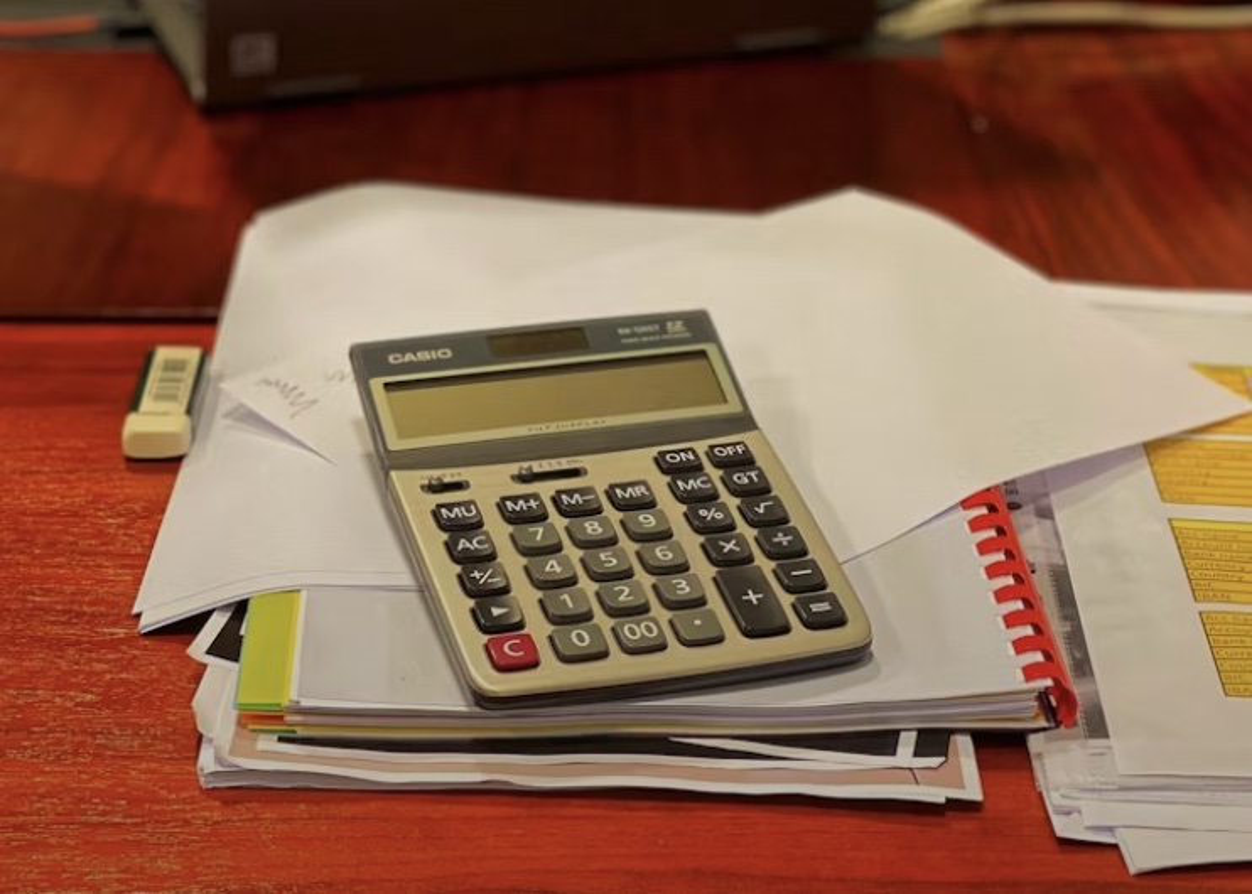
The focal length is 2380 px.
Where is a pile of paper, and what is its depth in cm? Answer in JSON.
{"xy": [567, 761], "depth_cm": 85.5}
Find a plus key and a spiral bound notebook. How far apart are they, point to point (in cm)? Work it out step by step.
Plus key: pixel (751, 603), depth ~ 87.3 cm
Spiral bound notebook: pixel (905, 677), depth ~ 87.2 cm
Gap across the image ~ 6.2 cm
Depth gap = 87.3 - 87.2 = 0.1 cm
Straight-line distance = sqrt(gap across the image**2 + depth gap**2) = sqrt(6.2**2 + 0.1**2) = 6.2 cm
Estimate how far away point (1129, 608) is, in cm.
92.7
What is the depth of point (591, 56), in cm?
131.7
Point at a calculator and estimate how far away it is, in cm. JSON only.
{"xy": [599, 513], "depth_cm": 90.2}
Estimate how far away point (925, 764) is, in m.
0.863
